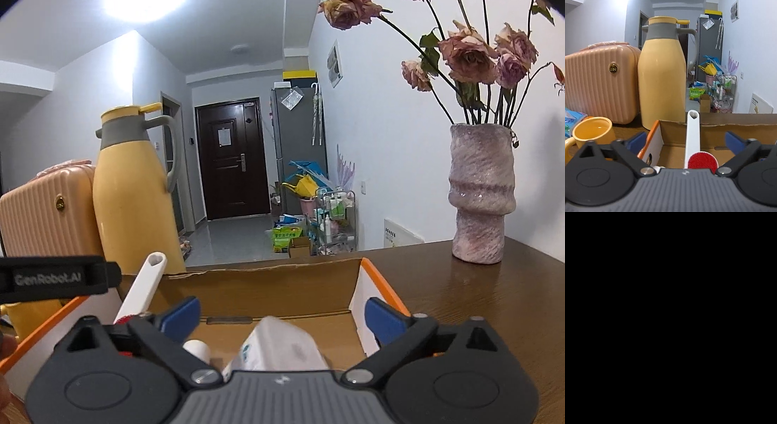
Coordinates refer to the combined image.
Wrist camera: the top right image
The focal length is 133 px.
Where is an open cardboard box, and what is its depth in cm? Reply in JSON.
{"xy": [745, 129], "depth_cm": 28.2}
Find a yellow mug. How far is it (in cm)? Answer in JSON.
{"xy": [591, 134], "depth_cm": 25.1}
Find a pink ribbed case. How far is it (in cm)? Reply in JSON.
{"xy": [598, 82], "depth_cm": 31.2}
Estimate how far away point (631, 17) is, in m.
2.31
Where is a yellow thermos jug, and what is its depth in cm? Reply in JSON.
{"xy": [662, 74], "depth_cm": 31.9}
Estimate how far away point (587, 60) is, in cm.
28.7
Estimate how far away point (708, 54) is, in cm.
276.5
